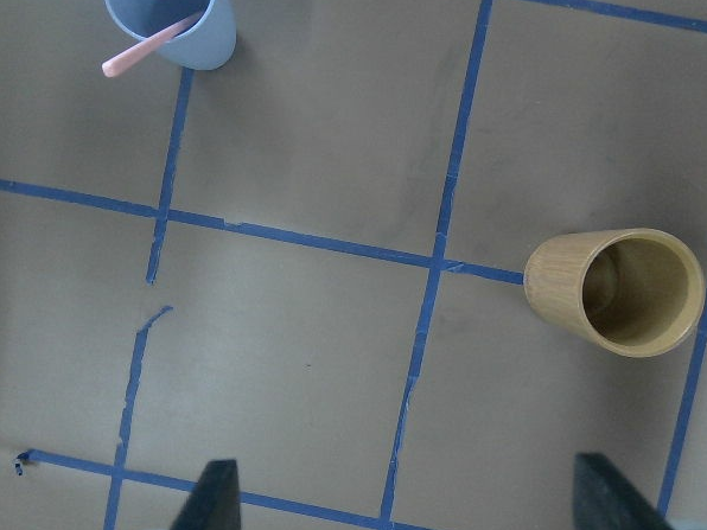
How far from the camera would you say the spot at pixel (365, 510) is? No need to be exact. About 0.49 m.
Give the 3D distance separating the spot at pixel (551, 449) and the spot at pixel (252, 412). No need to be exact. About 0.27 m.
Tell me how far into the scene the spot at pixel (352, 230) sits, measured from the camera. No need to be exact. About 0.48 m.
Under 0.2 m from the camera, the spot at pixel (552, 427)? No.
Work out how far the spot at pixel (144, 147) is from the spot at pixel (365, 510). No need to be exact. About 0.38 m.
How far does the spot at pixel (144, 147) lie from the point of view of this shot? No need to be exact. About 0.49 m.
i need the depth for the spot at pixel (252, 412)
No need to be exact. About 0.49 m.
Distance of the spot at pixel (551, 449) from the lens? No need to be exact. About 0.48 m.
